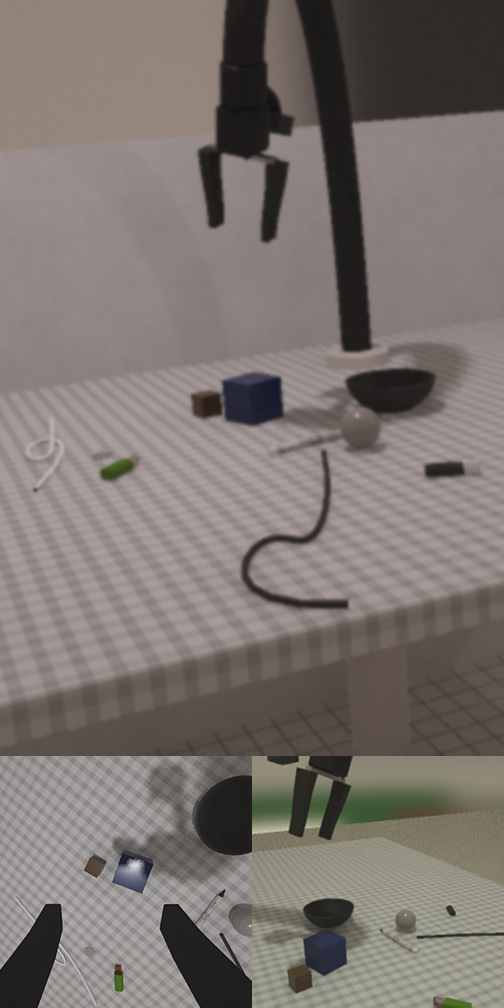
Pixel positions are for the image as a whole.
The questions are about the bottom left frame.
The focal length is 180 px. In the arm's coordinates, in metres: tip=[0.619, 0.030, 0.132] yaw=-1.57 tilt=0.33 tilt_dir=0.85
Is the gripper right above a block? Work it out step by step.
Block: at (133, 871)
Spot straight below the gripper: (131, 867)
Error right in the picture ≈ 0.003 m
Error up in the picture ≈ -0.006 m
Picture right, in the arm's axes = (cos(yaw), sin(yaw)) = (cos(-1.57), sin(-1.57)) = (0.001, -1.000)
Picture up, in the arm's axes = (-sin(yaw), cos(yaw)) = (1.000, 0.001)
Move = error right × picture right + error up × picture up = 0.003 × (0.001, -1.000) + (-0.006) × (1.000, 0.001) = (-0.006, -0.003) m
Goal = tip + move = (0.619, 0.030) + (-0.006, -0.003) = (0.613, 0.027) m
Distance to move = √((-0.006)² + (-0.003)²) = 0.007 m
Lined up (within 0.02 m)? 0.007 < 0.02, so yes
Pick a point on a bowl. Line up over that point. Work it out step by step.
Bowl: at (239, 814)
Spot straight below the gripper: (131, 867)
Error right in the picture ≈ 0.157 m
Error up in the picture ≈ 0.082 m
Picture right, in the arm's axes = (cos(yaw), sin(yaw)) = (cos(-1.57), sin(-1.57)) = (0.001, -1.000)
Picture up, in the arm's axes = (-sin(yaw), cos(yaw)) = (1.000, 0.001)
Move = error right × picture right + error up × picture up = 0.157 × (0.001, -1.000) + 0.082 × (1.000, 0.001) = (0.082, -0.157) m
Goal = tip + move = (0.619, 0.030) + (0.082, -0.157) = (0.701, -0.127) m
Distance to move = √(0.082² + (-0.157)²) = 0.177 m
Already lined up (within 0.02 m)? 0.177 ≥ 0.02, so no
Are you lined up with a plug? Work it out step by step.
Plug: at (118, 978)
Spot straight below the gripper: (131, 867)
Error right in the picture ≈ -0.018 m
Error up in the picture ≈ -0.231 m
Picture right, in the arm's axes = (cos(yaw), sin(yaw)) = (cos(-1.57), sin(-1.57)) = (0.001, -1.000)
Picture up, in the arm's axes = (-sin(yaw), cos(yaw)) = (1.000, 0.001)
Move = error right × picture right + error up × picture up = -0.018 × (0.001, -1.000) + (-0.231) × (1.000, 0.001) = (-0.231, 0.018) m
Goal = tip + move = (0.619, 0.030) + (-0.231, 0.018) = (0.388, 0.048) m
Distance to move = √((-0.231)² + 0.018²) = 0.232 m
Lined up (within 0.02 m)? 0.232 ≥ 0.02, so no
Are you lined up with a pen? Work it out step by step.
Pen: at (210, 909)
Spot straight below the gripper: (131, 867)
Error right in the picture ≈ 0.130 m
Error up in the picture ≈ -0.071 m
Picture right, in the arm's axes = (cos(yaw), sin(yaw)) = (cos(-1.57), sin(-1.57)) = (0.001, -1.000)
Picture up, in the arm's axes = (-sin(yaw), cos(yaw)) = (1.000, 0.001)
Move = error right × picture right + error up × picture up = 0.130 × (0.001, -1.000) + (-0.071) × (1.000, 0.001) = (-0.071, -0.130) m
Goal = tip + move = (0.619, 0.030) + (-0.071, -0.130) = (0.548, -0.100) m
Distance to move = √((-0.071)² + (-0.130)²) = 0.148 m
Lined up (within 0.02 m)? 0.148 ≥ 0.02, so no
